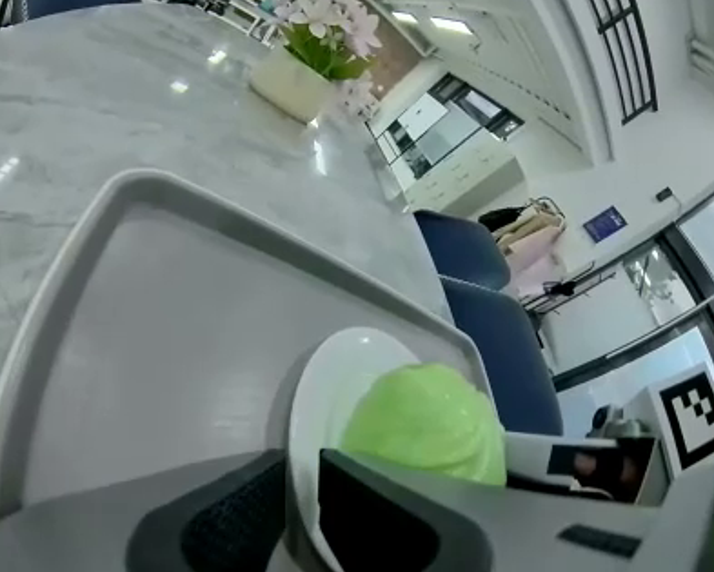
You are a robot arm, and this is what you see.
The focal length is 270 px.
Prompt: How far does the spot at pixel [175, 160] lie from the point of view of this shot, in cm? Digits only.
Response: 17.2

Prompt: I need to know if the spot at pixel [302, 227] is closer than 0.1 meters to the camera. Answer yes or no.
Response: no

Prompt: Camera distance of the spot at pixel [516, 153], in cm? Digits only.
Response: 384.5

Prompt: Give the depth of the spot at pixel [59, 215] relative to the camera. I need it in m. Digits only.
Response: 0.090

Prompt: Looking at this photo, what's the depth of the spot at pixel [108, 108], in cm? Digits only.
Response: 14.6

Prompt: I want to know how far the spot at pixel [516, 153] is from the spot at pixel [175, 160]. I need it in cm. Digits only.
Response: 487.0

